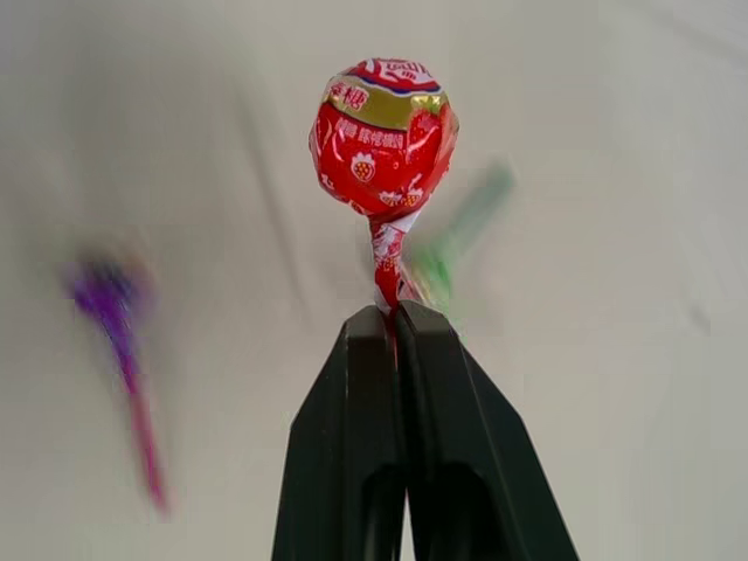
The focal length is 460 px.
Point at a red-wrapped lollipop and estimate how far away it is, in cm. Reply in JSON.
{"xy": [382, 136], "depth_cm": 8.3}
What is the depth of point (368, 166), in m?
0.085
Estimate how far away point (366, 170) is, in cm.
8.5
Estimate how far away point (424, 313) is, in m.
0.090
